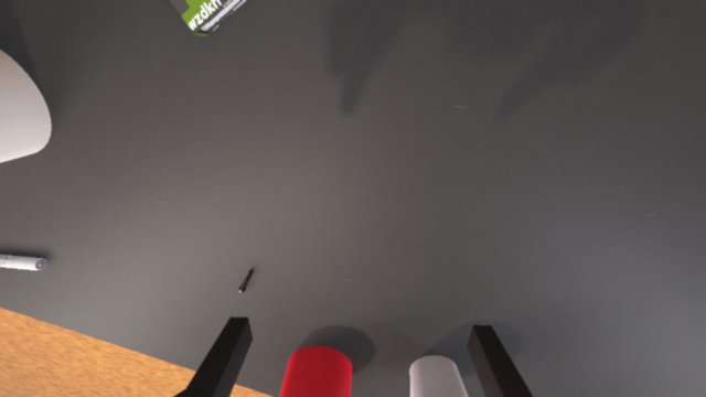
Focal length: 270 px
From the camera's point of view, is the spot at (653, 301) more than 0.5 meters away?
A) Yes
B) No
B)
Compared with the spot at (22, 308), is the battery at (22, 263) farther from the camera?
A) No
B) Yes
A)
What's the range from the camera to the spot at (523, 217)?
A) 0.105 meters
B) 0.206 meters
B)
depth of the bolt at (245, 282)
A) 0.132 meters
B) 0.854 meters
C) 0.459 meters
D) 0.246 meters
D)
What's the distance from my viewpoint to the spot at (8, 289)?
A) 0.277 meters
B) 0.087 meters
C) 0.155 meters
A)
